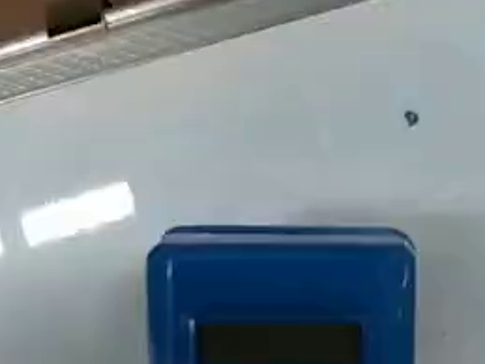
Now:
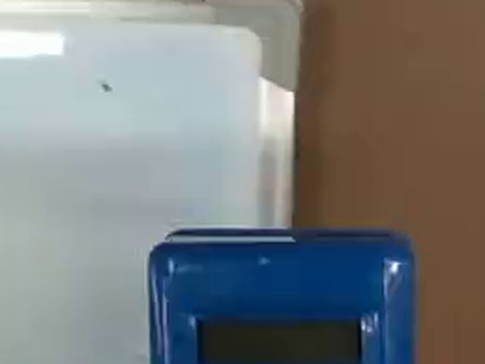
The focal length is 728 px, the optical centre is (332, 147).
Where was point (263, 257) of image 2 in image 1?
moved
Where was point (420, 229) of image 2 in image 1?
out of view
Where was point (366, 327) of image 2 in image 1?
moved
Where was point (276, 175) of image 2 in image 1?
out of view
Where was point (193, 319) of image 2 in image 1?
moved
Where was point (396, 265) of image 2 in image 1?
moved
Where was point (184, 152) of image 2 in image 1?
out of view
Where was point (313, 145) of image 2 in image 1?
out of view
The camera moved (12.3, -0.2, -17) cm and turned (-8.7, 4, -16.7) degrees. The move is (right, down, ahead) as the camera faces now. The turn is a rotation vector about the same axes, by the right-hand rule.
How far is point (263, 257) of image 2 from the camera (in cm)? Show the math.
Same point in image 1: it moved, so can't triangulate
Depth ≈ 13.1 cm
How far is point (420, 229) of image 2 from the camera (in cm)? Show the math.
Same point in image 1: out of view, so can't triangulate
Depth ≈ 35.5 cm
